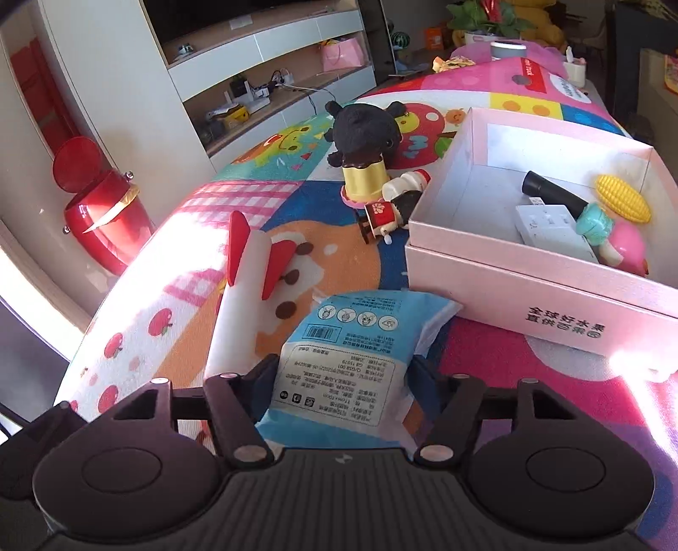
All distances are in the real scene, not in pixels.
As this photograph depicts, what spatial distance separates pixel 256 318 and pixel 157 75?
147.7 centimetres

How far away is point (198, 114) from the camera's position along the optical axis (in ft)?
4.85

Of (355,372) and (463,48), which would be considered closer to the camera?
(355,372)

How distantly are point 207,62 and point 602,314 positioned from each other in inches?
69.40

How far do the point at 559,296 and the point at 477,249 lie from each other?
5.1 centimetres

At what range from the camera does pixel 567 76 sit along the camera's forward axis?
55.3 cm

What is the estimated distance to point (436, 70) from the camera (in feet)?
2.20

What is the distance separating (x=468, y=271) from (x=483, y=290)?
15mm

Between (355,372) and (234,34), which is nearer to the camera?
(355,372)

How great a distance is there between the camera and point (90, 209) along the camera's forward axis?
0.69 m

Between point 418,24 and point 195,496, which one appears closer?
point 195,496

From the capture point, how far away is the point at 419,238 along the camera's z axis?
0.532 ft

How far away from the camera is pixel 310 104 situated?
5.908 feet

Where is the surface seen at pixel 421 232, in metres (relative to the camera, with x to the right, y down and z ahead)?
(0.040, -0.028, 0.159)

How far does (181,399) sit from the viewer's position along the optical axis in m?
0.08

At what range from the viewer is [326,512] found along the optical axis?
42 mm

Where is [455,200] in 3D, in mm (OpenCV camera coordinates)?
(91, -70, 241)
